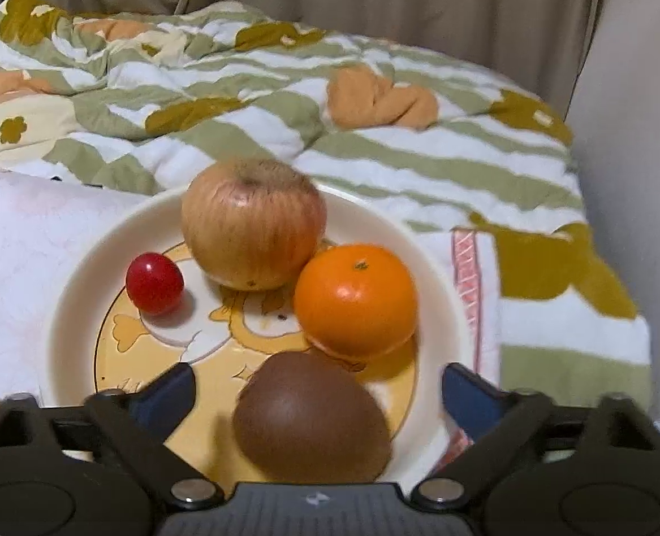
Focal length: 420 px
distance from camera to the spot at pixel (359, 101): 72cm
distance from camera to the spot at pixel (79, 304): 19cm
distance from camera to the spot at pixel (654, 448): 6cm
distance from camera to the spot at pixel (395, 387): 20cm
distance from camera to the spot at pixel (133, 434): 7cm
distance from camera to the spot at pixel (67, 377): 16cm
